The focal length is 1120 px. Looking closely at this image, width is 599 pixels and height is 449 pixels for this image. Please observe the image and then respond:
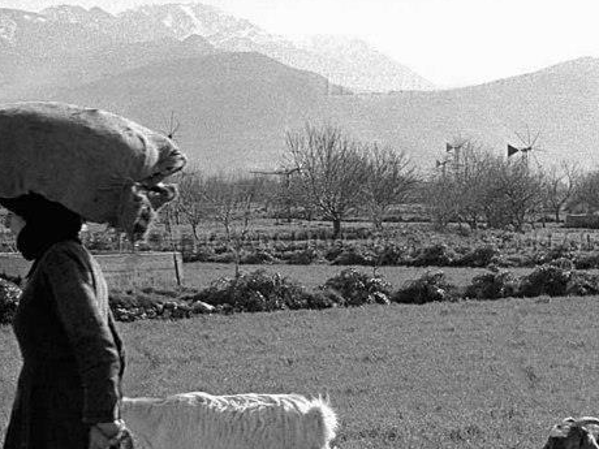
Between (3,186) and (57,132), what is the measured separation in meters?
0.38

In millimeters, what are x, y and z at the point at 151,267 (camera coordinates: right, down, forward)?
(-3988, 1157, 30113)

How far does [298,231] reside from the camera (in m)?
63.2

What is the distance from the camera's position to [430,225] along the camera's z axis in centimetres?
6936

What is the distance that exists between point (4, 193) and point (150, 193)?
811 mm

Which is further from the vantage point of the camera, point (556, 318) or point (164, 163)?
point (556, 318)

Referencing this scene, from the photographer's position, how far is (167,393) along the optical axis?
45.8ft

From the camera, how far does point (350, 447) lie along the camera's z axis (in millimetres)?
10988

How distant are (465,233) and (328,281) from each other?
3180 cm

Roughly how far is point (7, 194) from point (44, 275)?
1.49ft

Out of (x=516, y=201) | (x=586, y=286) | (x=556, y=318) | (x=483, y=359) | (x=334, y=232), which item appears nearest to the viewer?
(x=483, y=359)

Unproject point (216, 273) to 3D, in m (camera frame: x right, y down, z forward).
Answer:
(-2.64, 1.58, 35.69)

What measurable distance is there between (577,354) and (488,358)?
1.60 m

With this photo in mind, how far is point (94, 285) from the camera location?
5.44 meters

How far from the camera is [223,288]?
26180mm

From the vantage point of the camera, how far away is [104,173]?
5.46 meters

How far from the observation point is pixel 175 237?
58640 mm

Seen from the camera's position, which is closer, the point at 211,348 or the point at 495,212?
the point at 211,348

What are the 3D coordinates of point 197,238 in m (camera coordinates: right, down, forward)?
(-4.88, 0.68, 53.47)

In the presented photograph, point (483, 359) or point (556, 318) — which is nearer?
point (483, 359)

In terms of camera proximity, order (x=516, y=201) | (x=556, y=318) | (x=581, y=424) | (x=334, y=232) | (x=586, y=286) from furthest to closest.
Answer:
(x=516, y=201)
(x=334, y=232)
(x=586, y=286)
(x=556, y=318)
(x=581, y=424)

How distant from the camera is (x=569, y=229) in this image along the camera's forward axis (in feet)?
231

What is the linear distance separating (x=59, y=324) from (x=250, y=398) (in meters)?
2.52
